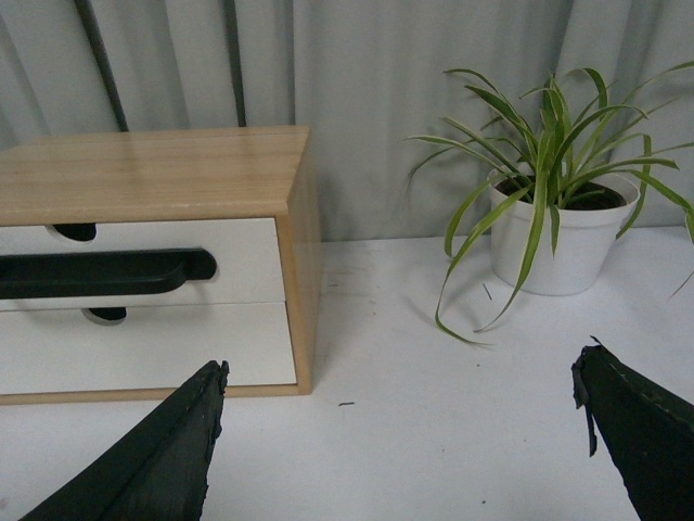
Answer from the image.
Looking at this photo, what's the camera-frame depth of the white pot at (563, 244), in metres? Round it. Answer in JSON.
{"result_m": 0.52}
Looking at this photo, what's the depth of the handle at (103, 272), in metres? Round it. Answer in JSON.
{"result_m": 0.33}
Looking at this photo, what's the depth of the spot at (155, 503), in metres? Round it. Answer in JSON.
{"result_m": 0.07}
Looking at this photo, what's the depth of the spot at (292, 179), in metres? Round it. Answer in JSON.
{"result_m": 0.37}
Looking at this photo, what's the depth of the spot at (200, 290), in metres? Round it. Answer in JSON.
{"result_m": 0.37}
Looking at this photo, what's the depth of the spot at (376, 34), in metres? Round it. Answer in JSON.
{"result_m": 0.55}
